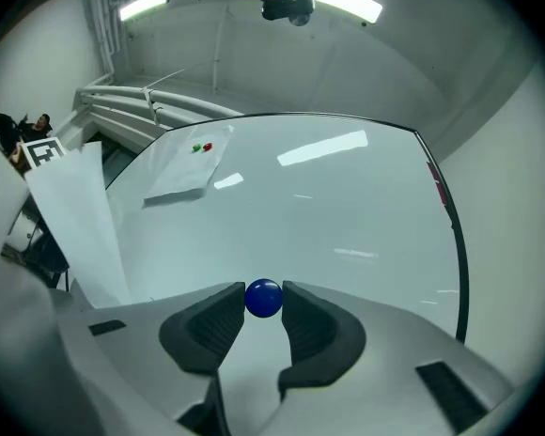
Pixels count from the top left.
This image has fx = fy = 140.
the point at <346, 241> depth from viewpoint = 0.159 meters
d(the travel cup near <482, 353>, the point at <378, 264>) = not in this picture
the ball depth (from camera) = 0.098 meters
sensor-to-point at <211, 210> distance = 0.224 meters
